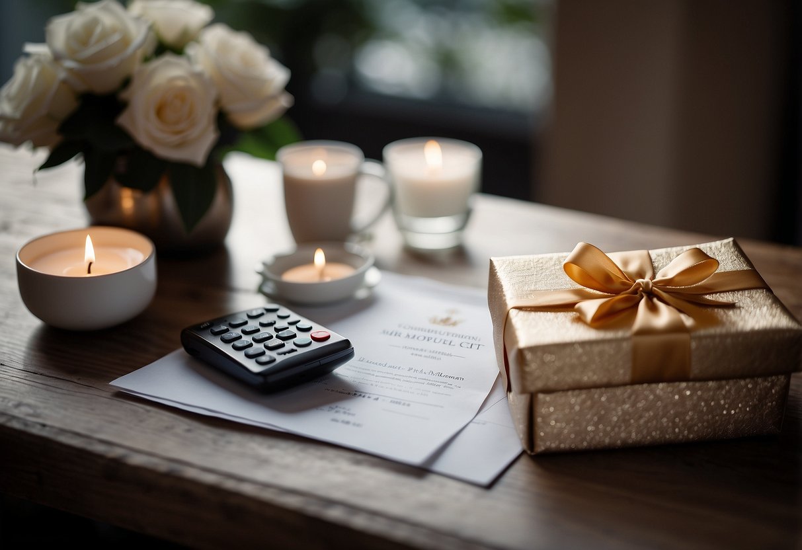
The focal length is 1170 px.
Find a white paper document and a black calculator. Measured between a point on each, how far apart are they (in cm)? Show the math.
White paper document: at (377, 385), depth: about 78.9 cm
Black calculator: at (268, 347), depth: about 78.9 cm
Difference across the image: about 7.8 cm
Depth difference = 78.9 - 78.9 = 0.0 cm
Total distance = sqrt(difference across the image^2 + depth difference^2) = sqrt(7.8^2 + 0.0^2) = 7.8 cm
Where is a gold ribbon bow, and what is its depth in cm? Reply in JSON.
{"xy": [644, 302], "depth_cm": 72.7}
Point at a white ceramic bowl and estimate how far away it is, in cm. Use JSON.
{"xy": [92, 289], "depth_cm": 82.5}
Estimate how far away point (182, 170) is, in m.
0.95
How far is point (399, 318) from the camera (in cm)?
88.2
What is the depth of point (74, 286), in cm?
82.1
